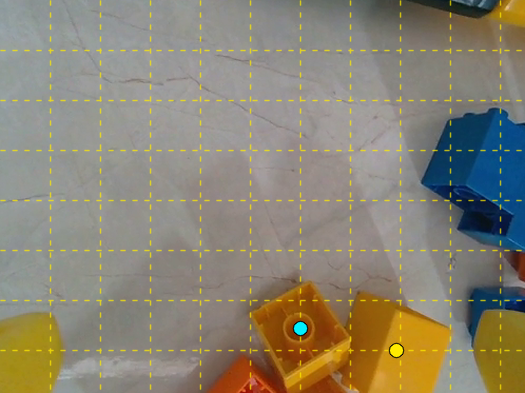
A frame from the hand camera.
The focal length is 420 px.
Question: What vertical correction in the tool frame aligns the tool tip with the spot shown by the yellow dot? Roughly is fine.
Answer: 7 cm down

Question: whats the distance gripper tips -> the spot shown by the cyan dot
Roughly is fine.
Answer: Around 9 cm

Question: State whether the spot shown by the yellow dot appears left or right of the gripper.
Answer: Right

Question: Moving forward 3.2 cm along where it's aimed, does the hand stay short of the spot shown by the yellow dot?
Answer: Yep

